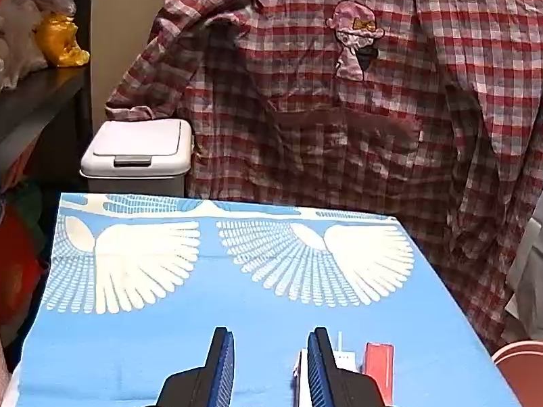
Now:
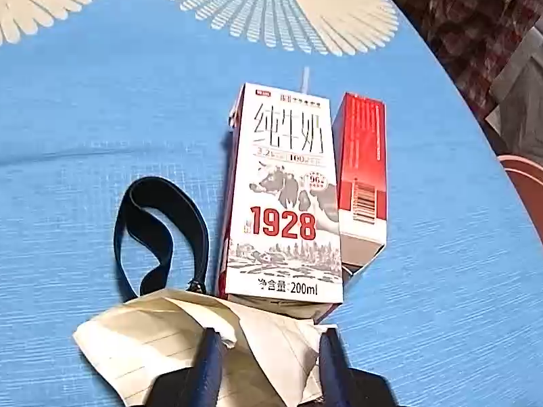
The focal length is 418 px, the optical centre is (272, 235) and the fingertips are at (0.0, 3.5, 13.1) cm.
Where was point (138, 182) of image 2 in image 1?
out of view
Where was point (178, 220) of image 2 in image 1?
out of view
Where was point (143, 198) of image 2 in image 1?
out of view
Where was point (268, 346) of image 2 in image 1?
out of view
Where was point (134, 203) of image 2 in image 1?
out of view
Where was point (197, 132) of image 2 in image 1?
[273, 378]
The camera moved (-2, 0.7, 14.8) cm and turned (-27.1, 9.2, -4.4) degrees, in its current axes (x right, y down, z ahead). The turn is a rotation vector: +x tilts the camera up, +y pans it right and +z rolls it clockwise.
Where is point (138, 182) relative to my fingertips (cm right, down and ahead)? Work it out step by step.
Same point in image 1: out of view, so can't triangulate
Depth ≈ 18.0 cm
Right of the camera ≈ -6.1 cm
Down from the camera ≈ -2.4 cm
Offset = (right, down, depth) - fingertips = (-6.1, -2.4, 18.0) - (0.0, 3.5, 13.1) = (-6.1, -5.9, 4.9) cm
Is that point where the fingertips would close? no
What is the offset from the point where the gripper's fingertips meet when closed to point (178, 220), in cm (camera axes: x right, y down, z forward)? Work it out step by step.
Same point in image 1: out of view, so can't triangulate
Depth ≈ 18.6 cm
Right of the camera = (x - centre x) * depth / focal length = (178 - 272) * 18.6 / 418 = -4.2 cm
Down from the camera = (y - centre y) * depth / focal length = (220 - 235) * 18.6 / 418 = -0.7 cm
Offset = (right, down, depth) - fingertips = (-4.2, -0.7, 18.6) - (0.0, 3.5, 13.1) = (-4.2, -4.2, 5.5) cm
Is that point where the fingertips would close? no
